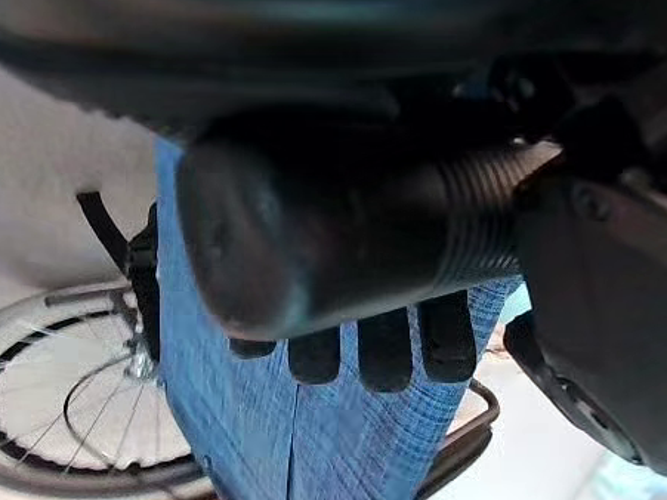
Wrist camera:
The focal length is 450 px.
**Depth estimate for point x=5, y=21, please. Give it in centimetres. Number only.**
5.2

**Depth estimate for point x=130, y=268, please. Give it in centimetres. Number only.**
73.4

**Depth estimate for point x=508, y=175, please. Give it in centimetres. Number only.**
8.3

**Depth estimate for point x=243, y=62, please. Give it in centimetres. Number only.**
5.6

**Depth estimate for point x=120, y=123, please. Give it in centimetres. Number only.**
77.7

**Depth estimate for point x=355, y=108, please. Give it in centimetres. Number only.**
6.8

